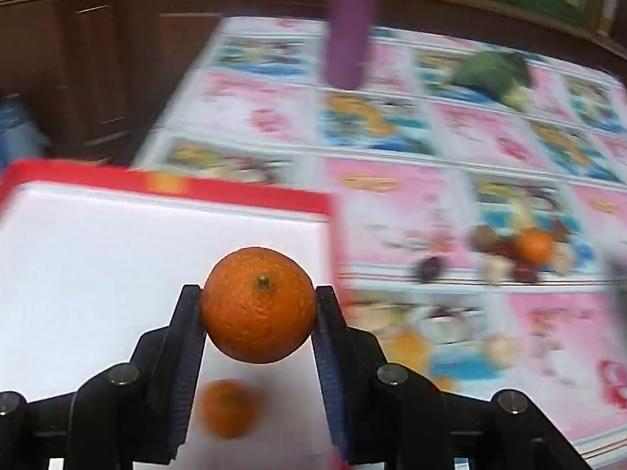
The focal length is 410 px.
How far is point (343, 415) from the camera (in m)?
0.07
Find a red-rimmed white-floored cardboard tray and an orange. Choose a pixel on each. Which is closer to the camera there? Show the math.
Red-rimmed white-floored cardboard tray: at (72, 258), depth ≈ 26.3 cm
Orange: at (256, 303), depth ≈ 10.3 cm
Depths: 10.3 < 26.3
Closer to the camera: orange
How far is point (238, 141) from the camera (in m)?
0.40
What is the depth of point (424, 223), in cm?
32.1
